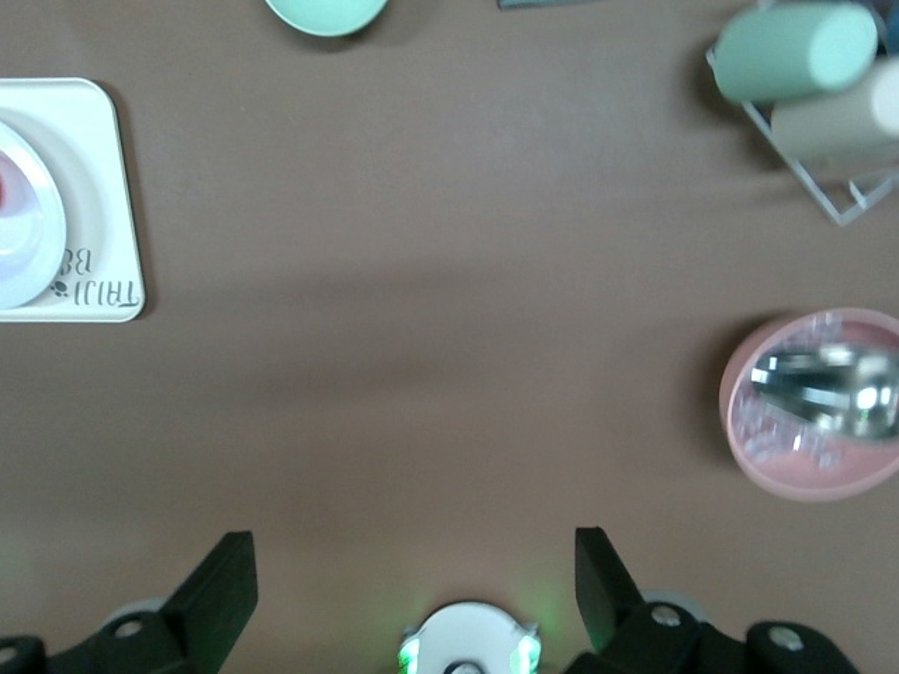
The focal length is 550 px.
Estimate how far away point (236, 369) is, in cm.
65.6
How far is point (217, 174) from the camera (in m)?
0.60
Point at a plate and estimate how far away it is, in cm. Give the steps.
Location: (33, 216)
Opposite edges: (33, 149), (33, 298)
Apparent size = 298 − 149 = 149 px
Real size ≈ 17.0 cm
Distance = focal length × real size / apparent size = 550 × 17.0 / 149 = 62.8 cm
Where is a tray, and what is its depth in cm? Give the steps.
Location: (63, 115)
Opposite edges: (72, 79), (72, 322)
Apparent size = 322 − 79 = 243 px
Real size ≈ 27.1 cm
Distance = focal length × real size / apparent size = 550 × 27.1 / 243 = 61.3 cm
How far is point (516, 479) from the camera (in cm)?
67.5
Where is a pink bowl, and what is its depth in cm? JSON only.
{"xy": [791, 473], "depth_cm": 58.8}
